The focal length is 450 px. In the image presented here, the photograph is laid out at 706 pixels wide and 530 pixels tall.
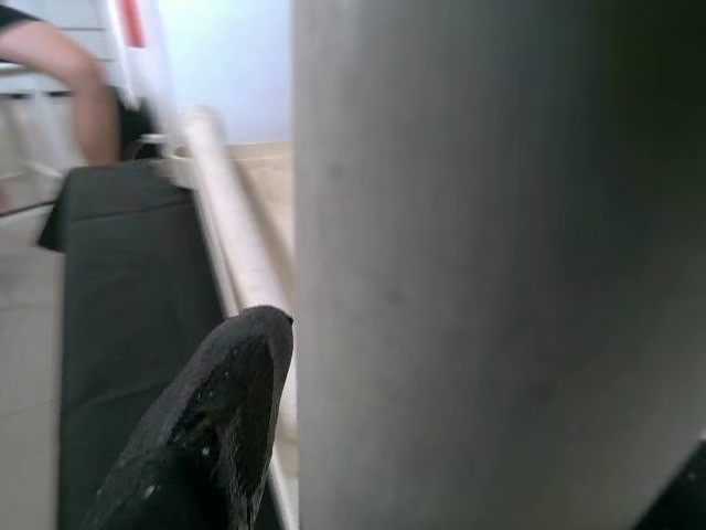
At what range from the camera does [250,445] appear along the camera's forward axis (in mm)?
73

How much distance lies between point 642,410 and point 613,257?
0.067 ft

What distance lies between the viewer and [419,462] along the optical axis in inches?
2.50

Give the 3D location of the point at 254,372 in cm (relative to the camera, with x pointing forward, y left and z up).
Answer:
(7.4, 1.6, -1.8)

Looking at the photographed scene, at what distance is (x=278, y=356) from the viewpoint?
84mm

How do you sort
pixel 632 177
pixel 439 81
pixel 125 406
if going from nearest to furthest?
pixel 632 177 → pixel 439 81 → pixel 125 406

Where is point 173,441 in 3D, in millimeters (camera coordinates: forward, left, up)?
(59, 23, -23)

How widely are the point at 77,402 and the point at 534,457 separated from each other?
0.26 m

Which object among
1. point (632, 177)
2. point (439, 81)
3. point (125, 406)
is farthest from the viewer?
point (125, 406)

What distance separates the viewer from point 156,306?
31.3 centimetres

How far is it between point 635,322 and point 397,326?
0.081ft

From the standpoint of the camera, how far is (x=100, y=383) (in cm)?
25.9

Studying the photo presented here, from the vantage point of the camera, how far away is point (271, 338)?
0.275 feet

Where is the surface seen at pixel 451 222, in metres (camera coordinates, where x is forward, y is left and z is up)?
(0.050, -0.011, 0.004)

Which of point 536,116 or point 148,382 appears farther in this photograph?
point 148,382

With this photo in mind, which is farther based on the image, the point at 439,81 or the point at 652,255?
the point at 439,81

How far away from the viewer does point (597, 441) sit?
0.182ft

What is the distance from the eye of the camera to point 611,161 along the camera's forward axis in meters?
0.04

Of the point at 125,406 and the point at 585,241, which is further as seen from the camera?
the point at 125,406

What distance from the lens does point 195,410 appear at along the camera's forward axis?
63 mm

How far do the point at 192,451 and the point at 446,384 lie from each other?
0.115ft
